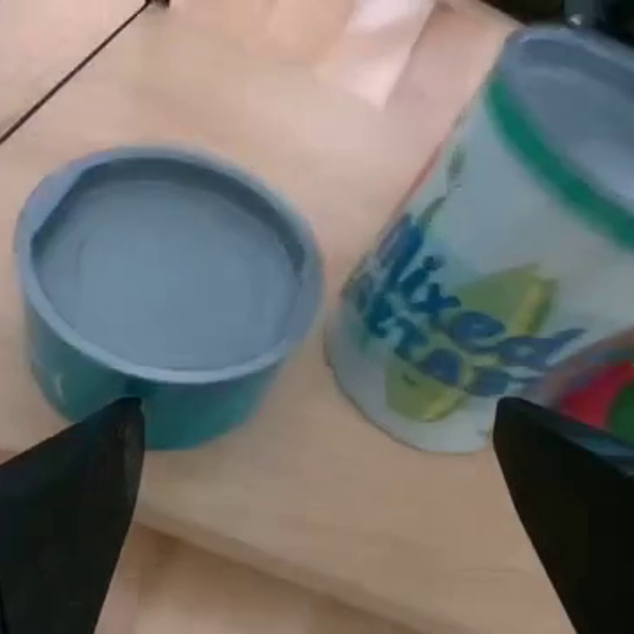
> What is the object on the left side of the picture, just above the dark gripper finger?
It is a short, round can with a teal side and a grey top.
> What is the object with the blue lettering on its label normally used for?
It is normally used for storing preserved food.
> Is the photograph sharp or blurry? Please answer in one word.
Blurry
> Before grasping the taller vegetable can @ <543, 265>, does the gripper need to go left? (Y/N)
N
